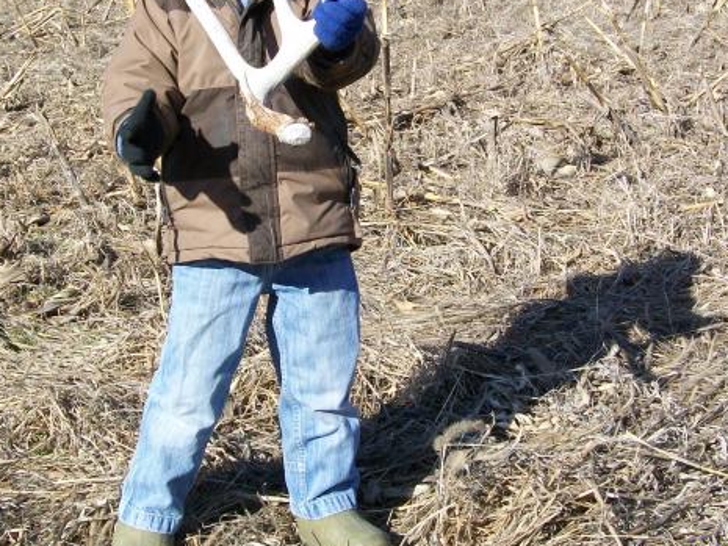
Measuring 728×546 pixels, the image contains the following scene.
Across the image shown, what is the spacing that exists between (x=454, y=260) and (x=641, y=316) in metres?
0.73

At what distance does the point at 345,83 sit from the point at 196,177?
36 centimetres

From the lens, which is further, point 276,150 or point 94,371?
point 94,371

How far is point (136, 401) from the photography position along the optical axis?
2932 mm

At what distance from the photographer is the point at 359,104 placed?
5418mm

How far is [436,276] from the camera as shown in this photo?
3.72m

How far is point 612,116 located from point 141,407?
2815mm

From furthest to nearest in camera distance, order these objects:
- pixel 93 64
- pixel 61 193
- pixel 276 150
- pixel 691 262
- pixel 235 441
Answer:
1. pixel 93 64
2. pixel 61 193
3. pixel 691 262
4. pixel 235 441
5. pixel 276 150

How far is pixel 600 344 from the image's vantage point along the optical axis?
313 cm

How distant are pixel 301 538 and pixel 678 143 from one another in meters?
3.08

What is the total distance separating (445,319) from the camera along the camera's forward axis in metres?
3.40

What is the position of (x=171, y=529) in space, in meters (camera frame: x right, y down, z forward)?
(-0.42, 0.55, 2.23)

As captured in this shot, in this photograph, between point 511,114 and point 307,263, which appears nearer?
point 307,263

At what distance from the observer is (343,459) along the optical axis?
228 cm

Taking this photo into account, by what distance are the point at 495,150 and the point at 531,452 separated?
2255mm

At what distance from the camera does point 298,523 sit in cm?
233

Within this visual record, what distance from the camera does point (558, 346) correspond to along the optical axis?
316 centimetres

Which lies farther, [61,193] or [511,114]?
[511,114]

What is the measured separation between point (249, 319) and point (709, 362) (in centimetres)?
154

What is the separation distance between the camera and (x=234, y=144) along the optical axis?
200 centimetres

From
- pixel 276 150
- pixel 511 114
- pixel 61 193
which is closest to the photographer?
pixel 276 150

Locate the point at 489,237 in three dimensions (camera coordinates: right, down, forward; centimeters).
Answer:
(48, -14, 392)

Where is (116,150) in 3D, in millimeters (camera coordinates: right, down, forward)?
(-457, -226, 1849)
